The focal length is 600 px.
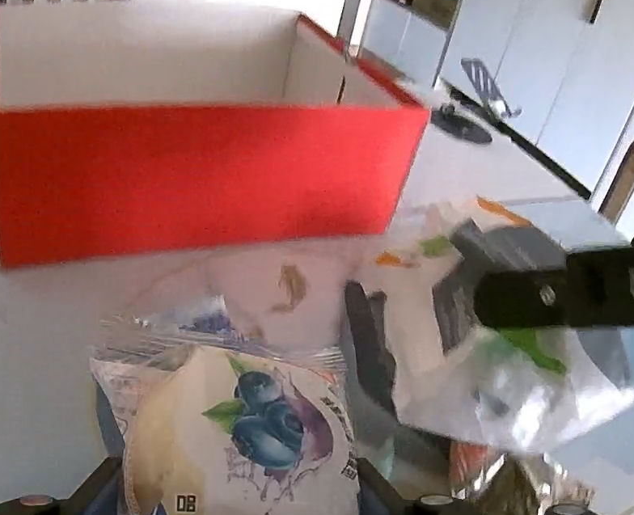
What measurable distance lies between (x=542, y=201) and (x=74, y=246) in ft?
1.482

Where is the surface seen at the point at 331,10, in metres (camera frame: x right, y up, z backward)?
(0.048, 0.605, -1.401)

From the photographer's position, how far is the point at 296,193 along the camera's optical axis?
1.224 feet

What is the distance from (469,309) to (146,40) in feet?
1.252

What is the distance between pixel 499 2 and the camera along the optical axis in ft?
7.866

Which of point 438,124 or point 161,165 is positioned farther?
point 438,124

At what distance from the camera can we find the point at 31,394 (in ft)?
0.858

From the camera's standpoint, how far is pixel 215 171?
0.335m

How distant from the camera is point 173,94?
0.507m

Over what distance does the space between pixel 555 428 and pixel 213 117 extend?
0.223 metres

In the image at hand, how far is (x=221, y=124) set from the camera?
1.029 feet

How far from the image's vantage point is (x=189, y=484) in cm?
12.1

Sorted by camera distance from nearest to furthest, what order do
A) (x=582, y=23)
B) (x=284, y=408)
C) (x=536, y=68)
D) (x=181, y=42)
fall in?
(x=284, y=408) → (x=181, y=42) → (x=582, y=23) → (x=536, y=68)

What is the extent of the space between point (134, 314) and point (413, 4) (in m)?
2.903

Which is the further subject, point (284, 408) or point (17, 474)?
point (17, 474)

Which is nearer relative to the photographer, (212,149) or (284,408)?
(284,408)

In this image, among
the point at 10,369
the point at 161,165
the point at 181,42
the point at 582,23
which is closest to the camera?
the point at 10,369

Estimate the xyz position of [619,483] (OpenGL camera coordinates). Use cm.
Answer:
(18.6, -12.7, -31.3)

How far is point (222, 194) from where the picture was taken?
0.348 m

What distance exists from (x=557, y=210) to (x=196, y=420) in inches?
21.10

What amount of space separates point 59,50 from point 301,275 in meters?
0.265

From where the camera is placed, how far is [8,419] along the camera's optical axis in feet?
0.809

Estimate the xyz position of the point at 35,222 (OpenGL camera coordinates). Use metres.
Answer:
(-0.150, 0.022, -0.303)
